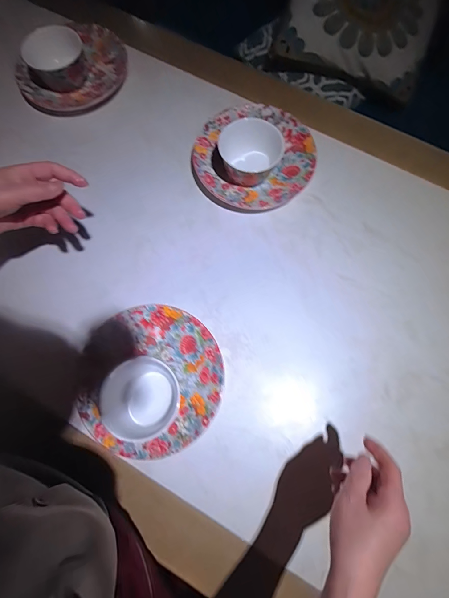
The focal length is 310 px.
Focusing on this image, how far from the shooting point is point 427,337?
48.7 cm

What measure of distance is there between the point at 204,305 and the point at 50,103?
495 millimetres

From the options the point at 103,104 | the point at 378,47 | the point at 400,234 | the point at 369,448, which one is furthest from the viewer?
the point at 378,47

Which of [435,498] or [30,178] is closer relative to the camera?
[30,178]

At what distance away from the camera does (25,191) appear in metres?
0.36

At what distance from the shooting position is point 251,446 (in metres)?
0.45

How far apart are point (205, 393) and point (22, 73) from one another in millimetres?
712

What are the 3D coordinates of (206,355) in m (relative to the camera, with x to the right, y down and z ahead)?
(-0.027, 0.083, 0.458)

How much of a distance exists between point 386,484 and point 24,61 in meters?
0.89

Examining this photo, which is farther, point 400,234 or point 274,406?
point 400,234

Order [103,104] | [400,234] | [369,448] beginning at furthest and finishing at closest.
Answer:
[103,104] > [400,234] > [369,448]

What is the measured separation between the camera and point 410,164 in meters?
0.59

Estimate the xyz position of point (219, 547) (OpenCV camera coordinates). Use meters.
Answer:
(-0.006, 0.328, 0.413)

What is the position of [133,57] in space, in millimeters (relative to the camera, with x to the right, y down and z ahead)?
(-185, -491, 635)

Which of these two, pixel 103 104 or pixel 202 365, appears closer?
pixel 202 365

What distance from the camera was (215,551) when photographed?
0.41 metres

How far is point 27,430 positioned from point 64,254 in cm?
30.0

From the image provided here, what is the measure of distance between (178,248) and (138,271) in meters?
0.08

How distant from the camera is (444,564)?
1.337 feet

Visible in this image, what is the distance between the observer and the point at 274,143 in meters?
0.54

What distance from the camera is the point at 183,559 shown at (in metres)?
0.41

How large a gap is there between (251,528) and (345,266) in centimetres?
40.6

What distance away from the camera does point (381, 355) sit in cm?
48.1
